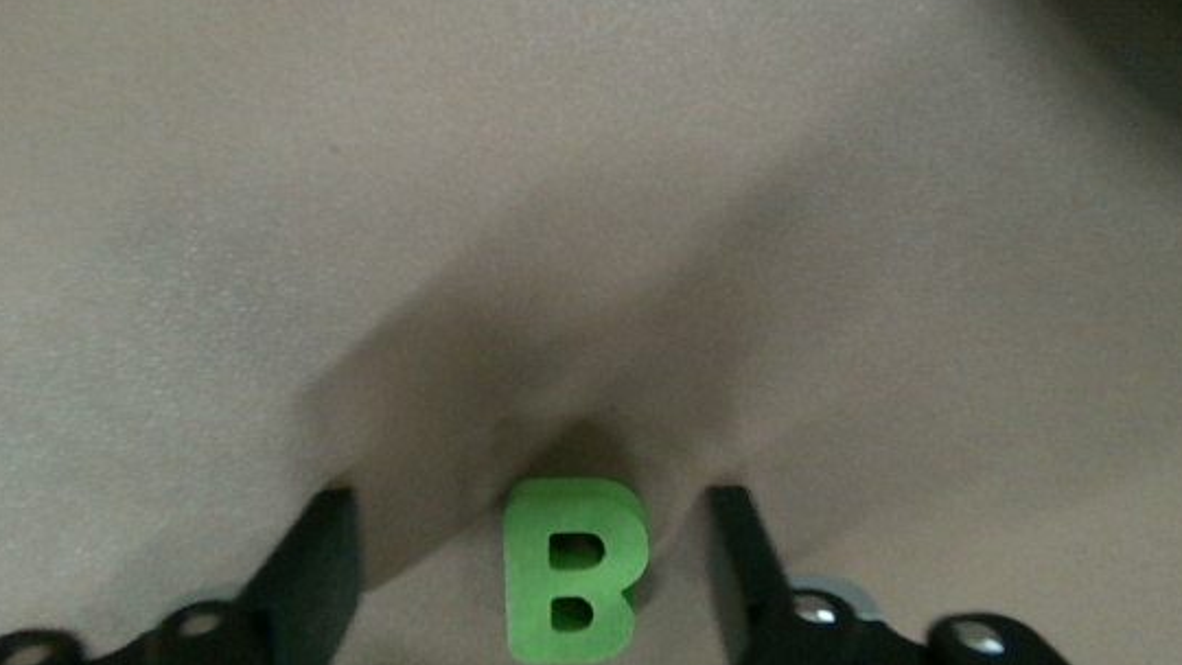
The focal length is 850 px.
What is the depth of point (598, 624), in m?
0.146
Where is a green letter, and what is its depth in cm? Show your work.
Position in the image: (574, 532)
Edges: (575, 480), (575, 663)
Size in pixels = 663 - 480 = 183 px
Physical size ≈ 3.2 cm
Distance = focal length * physical size / size in pixels = 850 * 3.2 / 183 = 14.9 cm
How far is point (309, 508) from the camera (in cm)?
14.6
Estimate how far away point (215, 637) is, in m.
0.107
